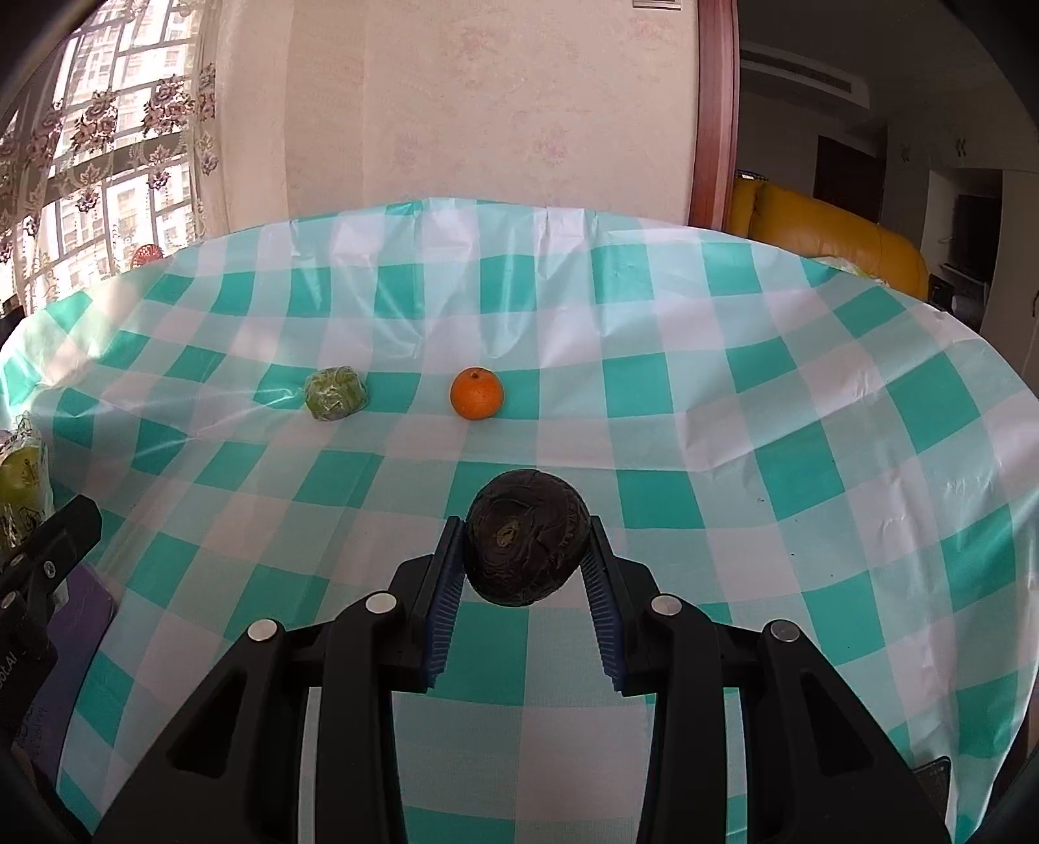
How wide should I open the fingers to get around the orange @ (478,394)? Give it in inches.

1.7 inches

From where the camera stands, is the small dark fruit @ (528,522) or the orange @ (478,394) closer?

the small dark fruit

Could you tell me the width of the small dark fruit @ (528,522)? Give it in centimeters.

3.5 centimeters

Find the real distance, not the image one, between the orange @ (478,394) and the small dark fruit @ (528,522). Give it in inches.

8.5 inches

